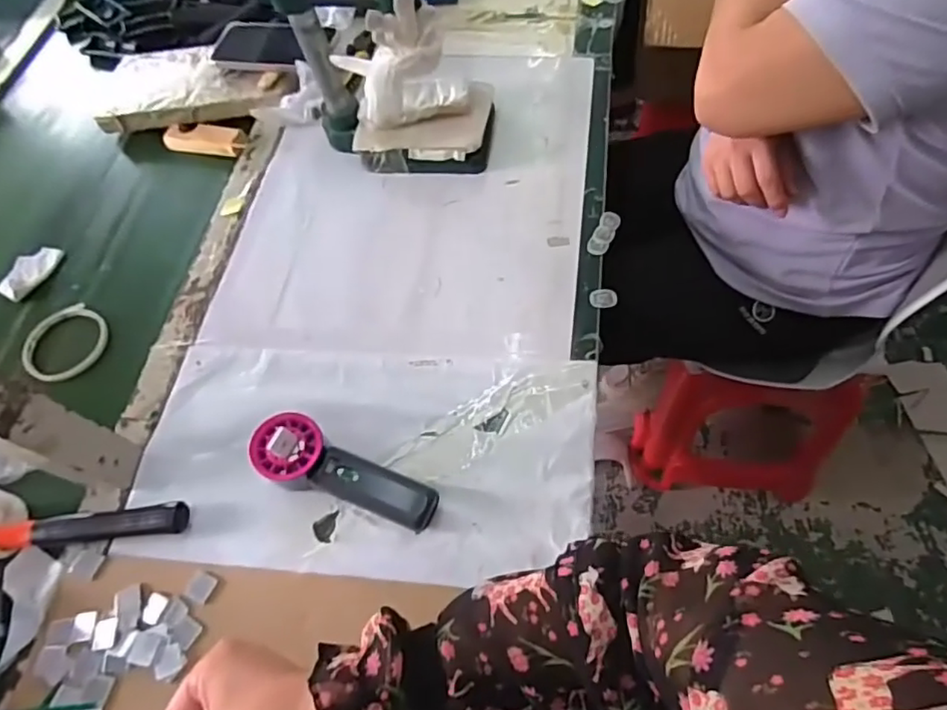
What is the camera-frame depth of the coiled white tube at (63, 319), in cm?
63.3
